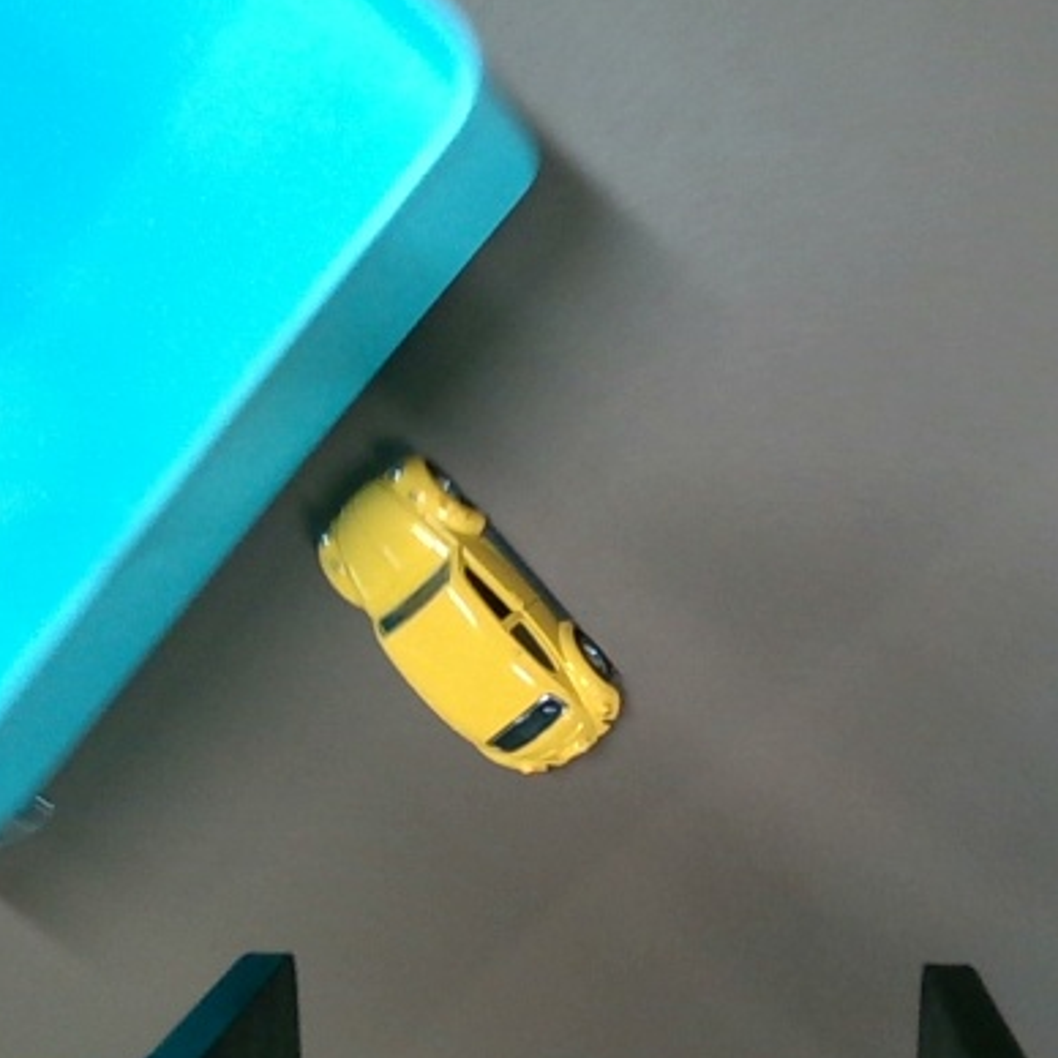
How far is the car from me, looking through this camera?
Answer: about 31.1 cm
What would you say the width of the car is?
Answer: about 5.0 cm
How long is the car from one end to the other?
Answer: about 10.6 cm
